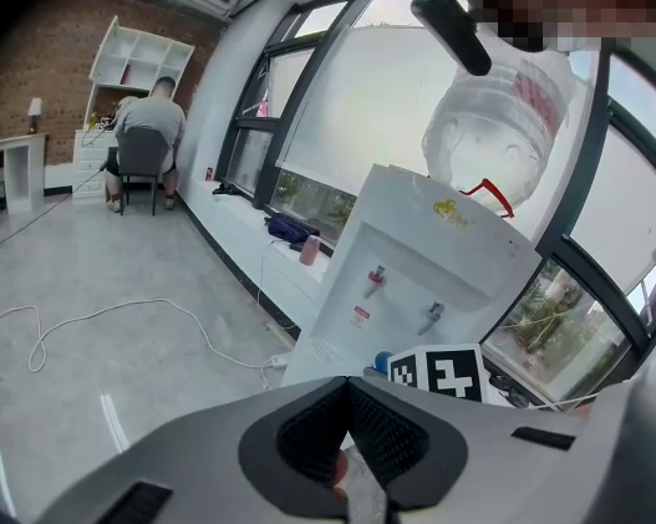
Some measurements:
**Find the real distance, not the image one, between point (347, 345) and point (392, 376).**
230 millimetres.

**What's the camera's distance to point (486, 309)?**
217 millimetres.

**Verify: point (347, 345) has smaller depth from the camera than point (431, 248).**
No.

**please estimate depth for point (476, 355)**
131 millimetres.

**Looking at this photo, what's the depth of point (352, 347)?**
386 millimetres.

**Tell which is farther away: point (392, 376) or point (472, 146).**
Point (472, 146).

**Straight-line distance, point (352, 347) to point (476, 355)?**
288 millimetres.

